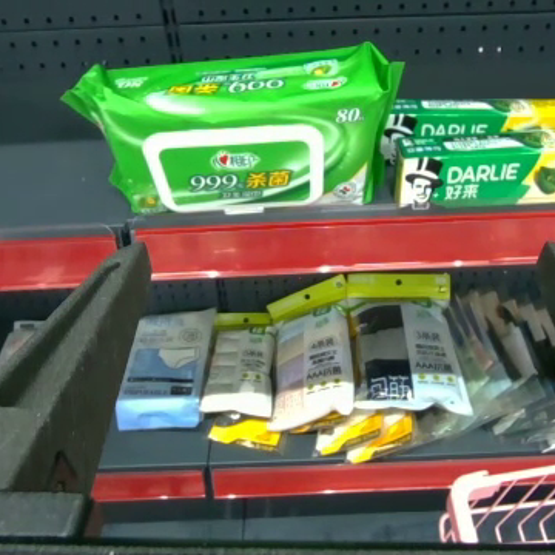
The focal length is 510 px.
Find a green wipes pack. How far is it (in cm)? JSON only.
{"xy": [244, 136], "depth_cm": 32.1}
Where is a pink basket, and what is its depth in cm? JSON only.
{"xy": [544, 506], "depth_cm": 79.9}
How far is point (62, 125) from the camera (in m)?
0.513
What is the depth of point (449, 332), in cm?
78.4
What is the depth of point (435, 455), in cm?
74.3
